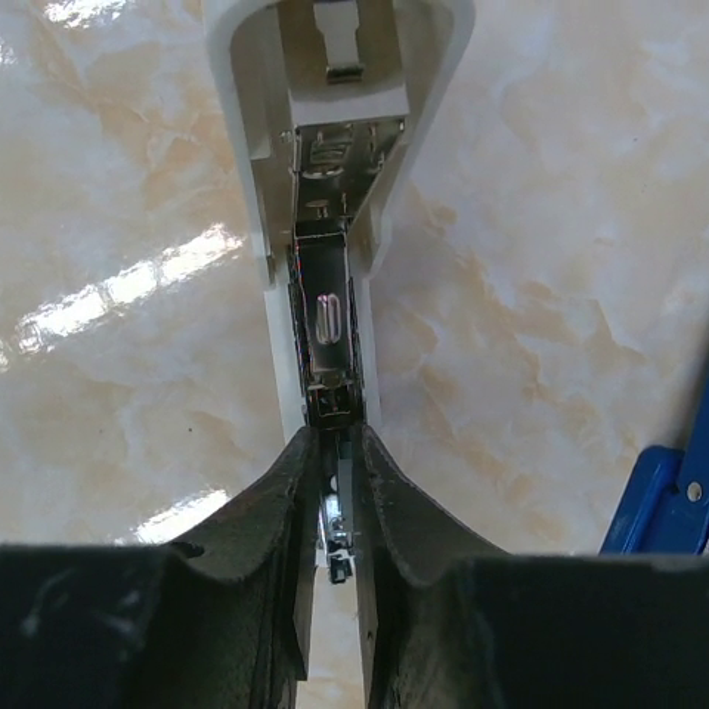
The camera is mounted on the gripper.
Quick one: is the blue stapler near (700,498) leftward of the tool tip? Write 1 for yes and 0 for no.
0
